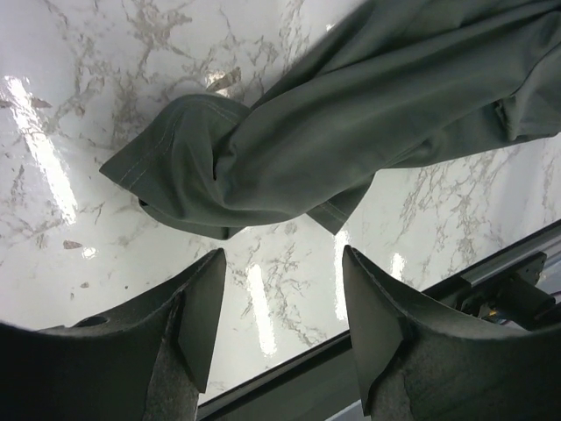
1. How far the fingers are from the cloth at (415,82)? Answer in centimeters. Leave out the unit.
18.9
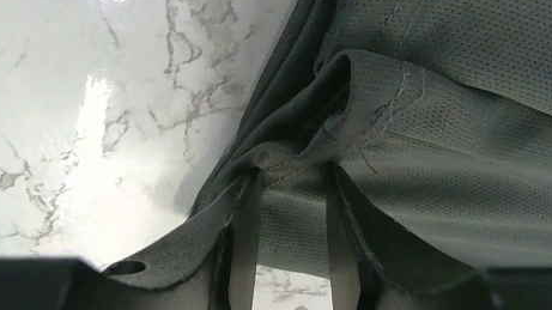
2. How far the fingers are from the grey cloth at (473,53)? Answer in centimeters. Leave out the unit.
6.6
